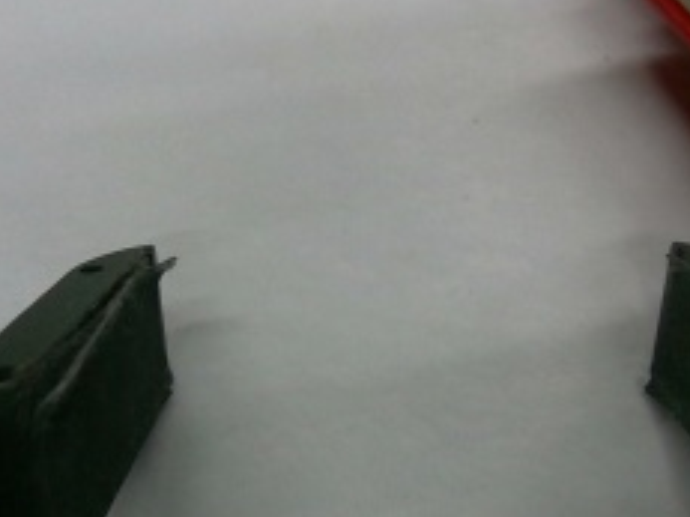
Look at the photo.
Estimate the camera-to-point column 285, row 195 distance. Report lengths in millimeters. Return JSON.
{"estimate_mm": 119}
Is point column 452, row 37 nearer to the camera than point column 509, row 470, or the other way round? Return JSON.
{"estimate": "point column 509, row 470"}
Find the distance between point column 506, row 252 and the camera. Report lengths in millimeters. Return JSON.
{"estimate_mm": 115}
